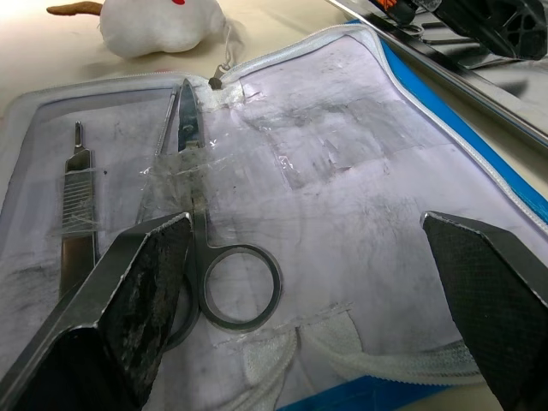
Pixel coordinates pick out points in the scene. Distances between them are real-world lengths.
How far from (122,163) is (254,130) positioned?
2.09 inches

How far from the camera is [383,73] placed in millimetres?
157

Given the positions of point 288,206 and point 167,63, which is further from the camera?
point 167,63

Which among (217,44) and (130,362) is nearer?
(130,362)

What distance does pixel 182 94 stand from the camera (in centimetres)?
15.7

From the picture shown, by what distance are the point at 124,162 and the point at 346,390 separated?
10.8cm

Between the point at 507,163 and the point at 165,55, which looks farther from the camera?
the point at 165,55

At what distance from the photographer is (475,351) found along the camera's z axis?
81mm

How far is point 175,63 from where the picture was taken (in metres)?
0.189

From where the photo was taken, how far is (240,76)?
165 mm

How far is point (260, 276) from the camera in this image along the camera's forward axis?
10.0cm

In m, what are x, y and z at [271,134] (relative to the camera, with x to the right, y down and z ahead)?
(-0.001, -0.027, 0.136)

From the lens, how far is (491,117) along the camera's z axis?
0.465ft

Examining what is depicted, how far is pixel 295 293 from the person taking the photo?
96 millimetres

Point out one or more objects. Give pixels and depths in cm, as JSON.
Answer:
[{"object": "flat handle", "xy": [77, 196], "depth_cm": 11.8}, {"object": "white plush toy", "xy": [163, 21], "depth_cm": 19.2}]

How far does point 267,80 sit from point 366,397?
0.450 ft

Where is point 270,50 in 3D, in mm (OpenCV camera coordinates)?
(-2, -89, 196)

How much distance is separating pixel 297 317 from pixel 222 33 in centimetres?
18.8
